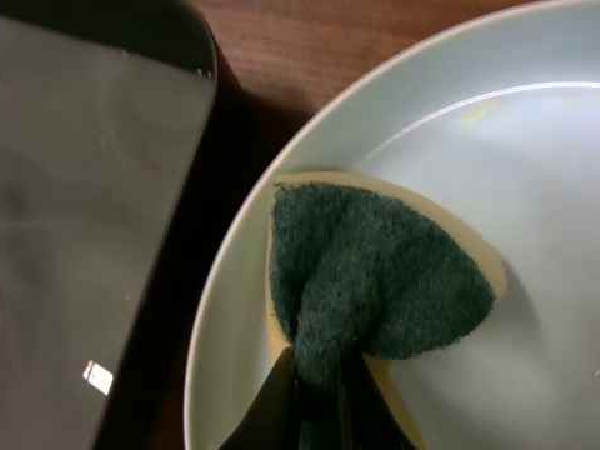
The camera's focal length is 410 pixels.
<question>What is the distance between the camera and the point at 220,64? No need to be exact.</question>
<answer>0.11 m.</answer>
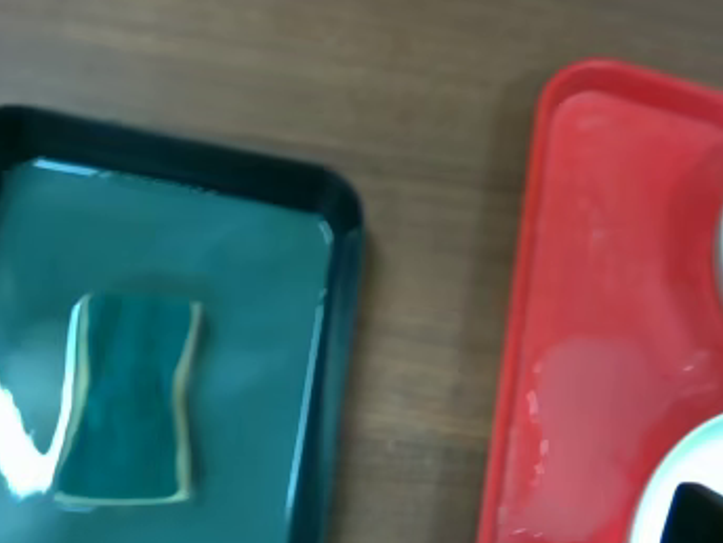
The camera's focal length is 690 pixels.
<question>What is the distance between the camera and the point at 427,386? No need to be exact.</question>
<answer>0.34 m.</answer>
